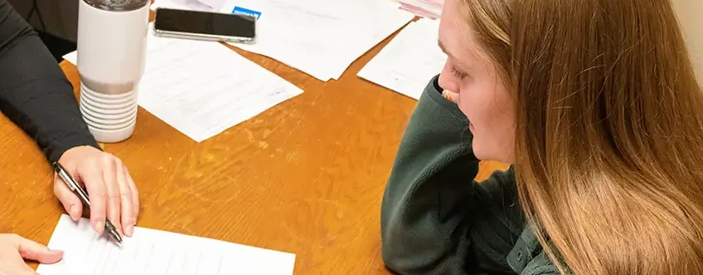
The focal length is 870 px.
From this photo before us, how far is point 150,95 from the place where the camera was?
1.22m

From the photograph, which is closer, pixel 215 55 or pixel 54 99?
pixel 54 99

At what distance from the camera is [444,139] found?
960mm

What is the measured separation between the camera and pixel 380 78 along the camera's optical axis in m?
1.36

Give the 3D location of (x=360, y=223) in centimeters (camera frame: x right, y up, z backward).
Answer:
(1, -10, -106)

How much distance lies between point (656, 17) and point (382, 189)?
46cm

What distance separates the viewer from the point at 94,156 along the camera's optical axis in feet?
3.40

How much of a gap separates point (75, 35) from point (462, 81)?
1954 mm

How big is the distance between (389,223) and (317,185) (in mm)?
162

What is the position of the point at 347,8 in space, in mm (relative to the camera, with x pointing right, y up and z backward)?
(-8, 228, -1549)

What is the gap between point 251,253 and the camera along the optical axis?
98 cm

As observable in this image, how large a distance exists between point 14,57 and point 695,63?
866 mm

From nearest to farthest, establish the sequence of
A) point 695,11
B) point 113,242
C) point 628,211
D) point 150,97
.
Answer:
point 628,211
point 113,242
point 150,97
point 695,11

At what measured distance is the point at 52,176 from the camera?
104 centimetres

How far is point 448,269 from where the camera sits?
0.96m

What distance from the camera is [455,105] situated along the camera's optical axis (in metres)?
0.95

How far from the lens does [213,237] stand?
99cm

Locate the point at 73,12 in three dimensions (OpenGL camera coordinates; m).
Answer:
(-0.81, 0.37, -2.48)

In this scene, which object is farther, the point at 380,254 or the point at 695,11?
the point at 695,11

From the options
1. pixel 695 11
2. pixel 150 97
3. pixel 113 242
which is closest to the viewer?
pixel 113 242

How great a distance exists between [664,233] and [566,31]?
185 millimetres

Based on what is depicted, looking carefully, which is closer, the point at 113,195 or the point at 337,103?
the point at 113,195

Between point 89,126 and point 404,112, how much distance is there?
0.46m
